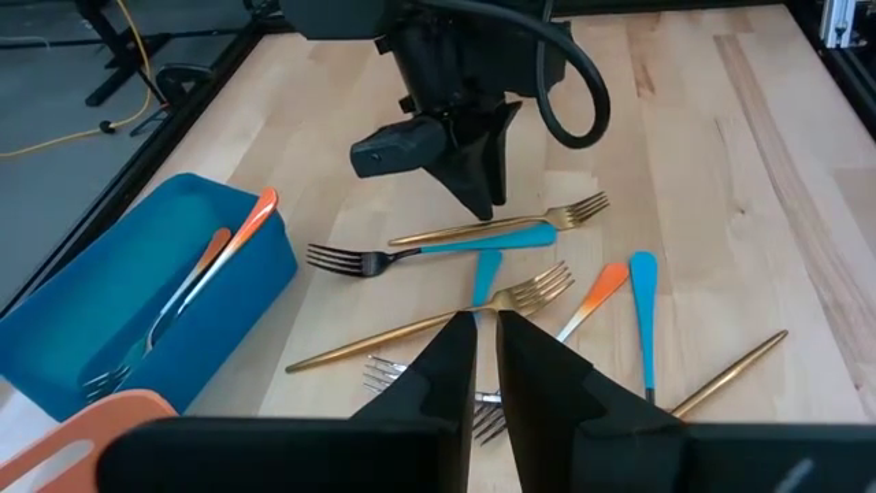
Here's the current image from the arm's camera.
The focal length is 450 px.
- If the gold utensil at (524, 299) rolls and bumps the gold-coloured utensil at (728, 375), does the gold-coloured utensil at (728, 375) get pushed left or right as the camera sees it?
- Right.
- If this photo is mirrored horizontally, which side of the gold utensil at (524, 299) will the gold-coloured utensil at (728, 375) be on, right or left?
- Left.
